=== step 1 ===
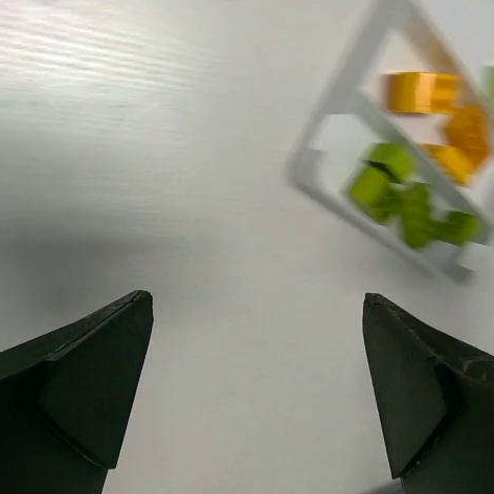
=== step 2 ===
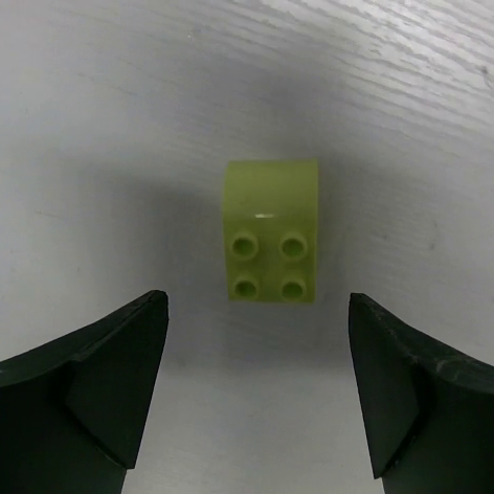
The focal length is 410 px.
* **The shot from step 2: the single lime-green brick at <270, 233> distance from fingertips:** 29mm
